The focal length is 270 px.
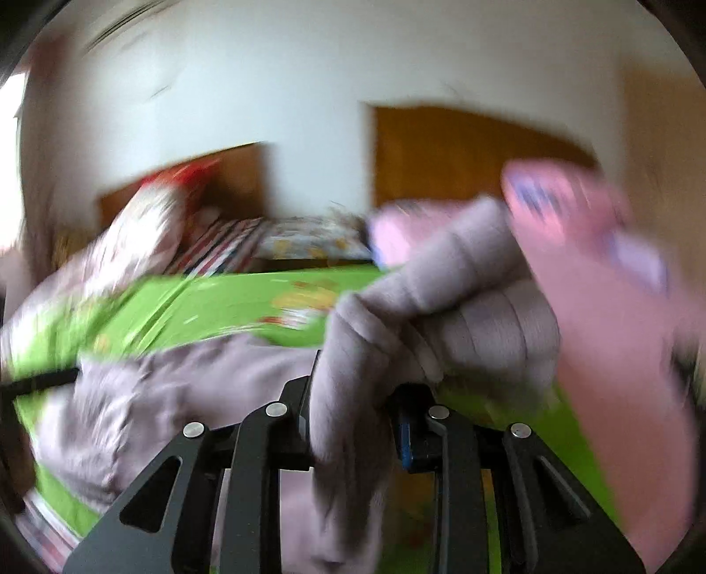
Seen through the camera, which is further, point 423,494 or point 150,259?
point 150,259

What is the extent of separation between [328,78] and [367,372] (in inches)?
64.22

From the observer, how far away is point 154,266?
2.963ft

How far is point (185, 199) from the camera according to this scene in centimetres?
116.0

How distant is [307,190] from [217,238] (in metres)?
0.58

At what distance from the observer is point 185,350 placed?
299 millimetres

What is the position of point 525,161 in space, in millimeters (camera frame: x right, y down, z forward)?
(1022, -793, 1264)

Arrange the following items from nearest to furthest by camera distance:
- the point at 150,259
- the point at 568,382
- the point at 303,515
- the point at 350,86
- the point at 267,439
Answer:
the point at 267,439 < the point at 303,515 < the point at 568,382 < the point at 150,259 < the point at 350,86

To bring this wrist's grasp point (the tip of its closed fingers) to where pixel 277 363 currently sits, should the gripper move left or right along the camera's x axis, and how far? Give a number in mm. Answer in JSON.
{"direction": "left", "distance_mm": 87}

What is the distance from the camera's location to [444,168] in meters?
1.30

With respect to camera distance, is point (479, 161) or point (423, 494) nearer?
point (423, 494)

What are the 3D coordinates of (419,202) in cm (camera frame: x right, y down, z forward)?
(33.8, -47.5, 135.2)

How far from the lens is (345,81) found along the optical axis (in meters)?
1.18

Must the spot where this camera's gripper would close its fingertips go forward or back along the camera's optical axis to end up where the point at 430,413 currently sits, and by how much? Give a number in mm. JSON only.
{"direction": "back", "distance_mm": 58}

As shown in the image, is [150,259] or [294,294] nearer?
[294,294]

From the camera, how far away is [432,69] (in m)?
1.12

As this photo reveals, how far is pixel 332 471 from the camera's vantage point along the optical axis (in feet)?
0.21

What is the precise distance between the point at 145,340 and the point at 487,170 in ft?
5.35

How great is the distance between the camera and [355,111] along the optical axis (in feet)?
4.17

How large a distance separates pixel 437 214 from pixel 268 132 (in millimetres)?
1039

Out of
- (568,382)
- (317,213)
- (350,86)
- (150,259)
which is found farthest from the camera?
(317,213)

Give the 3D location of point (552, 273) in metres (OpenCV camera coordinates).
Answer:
(0.603, -0.060, 0.674)

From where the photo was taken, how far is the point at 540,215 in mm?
1037

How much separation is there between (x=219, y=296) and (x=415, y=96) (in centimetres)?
148.3

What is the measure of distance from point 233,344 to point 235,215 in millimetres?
1449

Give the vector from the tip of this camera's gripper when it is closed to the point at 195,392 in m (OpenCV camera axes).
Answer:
(-0.175, 0.071, 0.119)

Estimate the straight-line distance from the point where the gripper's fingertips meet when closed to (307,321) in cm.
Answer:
26.6
